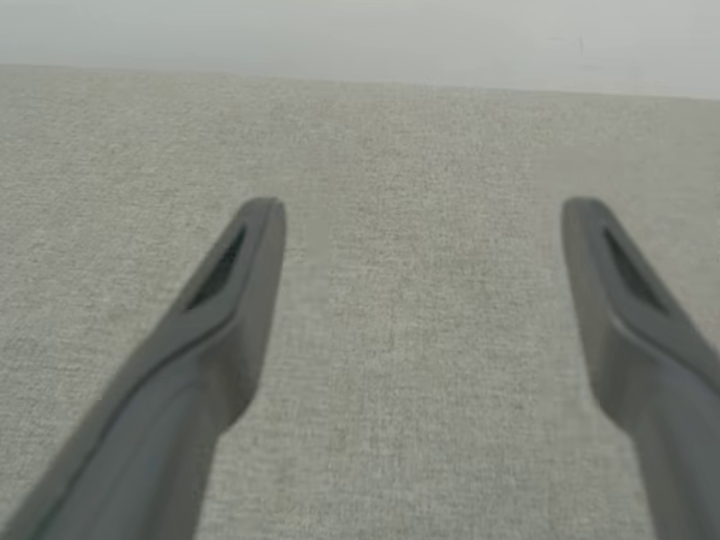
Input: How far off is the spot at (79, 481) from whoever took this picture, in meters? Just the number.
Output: 0.068
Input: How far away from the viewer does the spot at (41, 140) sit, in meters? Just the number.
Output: 0.376
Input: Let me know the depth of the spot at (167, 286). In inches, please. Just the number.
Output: 11.2
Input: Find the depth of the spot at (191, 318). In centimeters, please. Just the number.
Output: 8.5
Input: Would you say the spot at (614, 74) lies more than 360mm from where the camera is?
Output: Yes
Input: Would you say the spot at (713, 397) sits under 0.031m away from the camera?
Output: No
